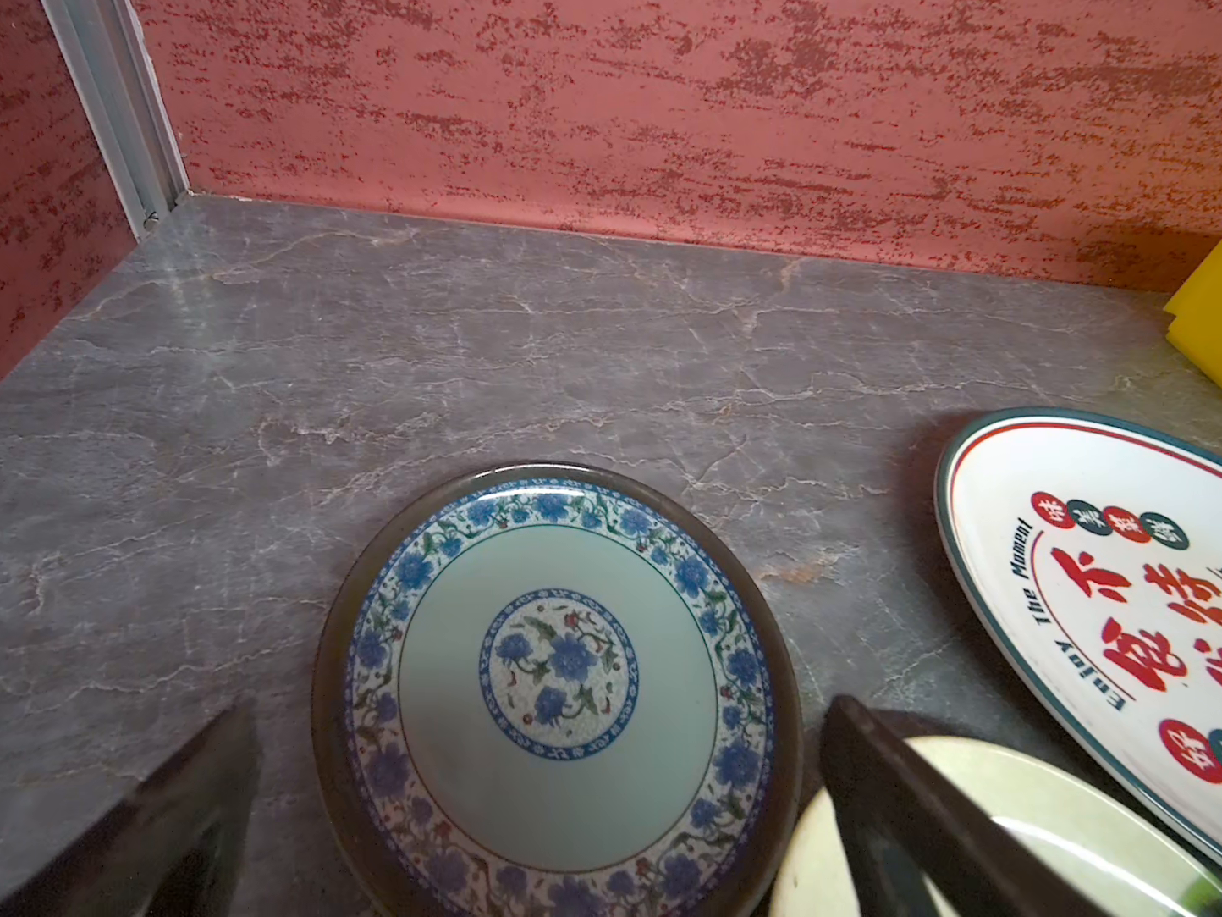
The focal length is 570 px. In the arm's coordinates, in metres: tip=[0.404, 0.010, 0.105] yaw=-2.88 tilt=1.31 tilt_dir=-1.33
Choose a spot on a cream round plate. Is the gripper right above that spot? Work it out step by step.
Cream round plate: at (1130, 869)
Spot straight below the gripper: (506, 881)
Offset right in the image ≈ 0.178 m
Offset up in the image ≈ 0.001 m
Image right, in the arm's axes = (cos(yaw), sin(yaw)) = (cos(-2.88), sin(-2.88)) = (-0.966, -0.259)
Image up, in the arm's axes = (-sin(yaw), cos(yaw)) = (0.259, -0.966)
Move = offset right × image right + offset up × image up = 0.178 × (-0.966, -0.259) + 0.001 × (0.259, -0.966) = (-0.172, -0.047) m
Goal = tip + move = (0.404, 0.010) + (-0.172, -0.047) = (0.232, -0.037) m
Length of the move = √((-0.172)² + (-0.047)²) = 0.178 m
Lined up (within 0.02 m)? 0.178 ≥ 0.02, so no
